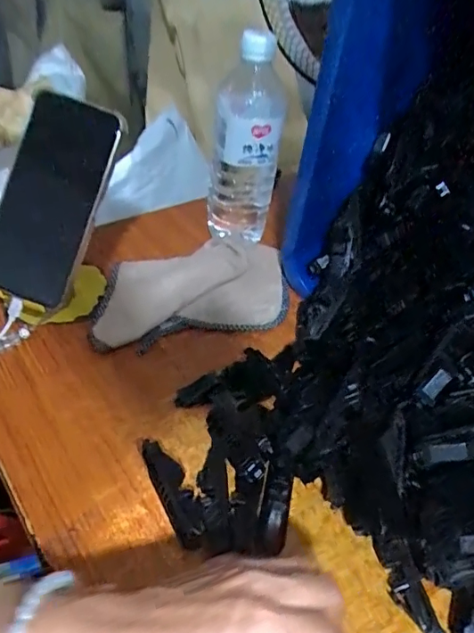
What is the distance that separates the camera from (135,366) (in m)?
0.425

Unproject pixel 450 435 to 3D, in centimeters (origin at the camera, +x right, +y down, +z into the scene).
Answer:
(13.4, 7.5, 31.4)

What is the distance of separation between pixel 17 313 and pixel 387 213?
350mm

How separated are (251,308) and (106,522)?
238mm

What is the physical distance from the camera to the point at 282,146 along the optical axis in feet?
1.657

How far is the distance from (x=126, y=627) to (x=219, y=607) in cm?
4.3

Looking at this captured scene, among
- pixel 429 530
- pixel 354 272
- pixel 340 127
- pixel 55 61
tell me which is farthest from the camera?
pixel 55 61

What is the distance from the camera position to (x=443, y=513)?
12.08 inches

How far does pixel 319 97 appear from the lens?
40.6 centimetres

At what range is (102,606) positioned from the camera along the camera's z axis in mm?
235

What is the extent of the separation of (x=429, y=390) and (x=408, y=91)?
303 millimetres

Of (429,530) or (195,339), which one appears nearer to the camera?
(429,530)

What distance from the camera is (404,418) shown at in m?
0.345

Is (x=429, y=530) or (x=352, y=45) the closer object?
(x=429, y=530)

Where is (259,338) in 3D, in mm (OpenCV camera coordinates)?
(21, 20, 465)

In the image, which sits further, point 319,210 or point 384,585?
point 319,210

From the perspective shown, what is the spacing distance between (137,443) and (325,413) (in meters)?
0.140

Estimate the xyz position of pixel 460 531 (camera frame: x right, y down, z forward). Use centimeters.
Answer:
(13.5, 13.0, 30.3)

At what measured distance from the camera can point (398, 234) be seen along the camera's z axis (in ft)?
1.576

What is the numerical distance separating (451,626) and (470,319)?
0.686 ft

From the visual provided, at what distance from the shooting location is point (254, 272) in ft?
1.673

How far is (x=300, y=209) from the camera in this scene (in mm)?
466

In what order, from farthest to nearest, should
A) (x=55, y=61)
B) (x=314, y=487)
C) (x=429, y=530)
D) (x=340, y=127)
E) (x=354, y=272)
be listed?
(x=55, y=61) → (x=354, y=272) → (x=340, y=127) → (x=314, y=487) → (x=429, y=530)
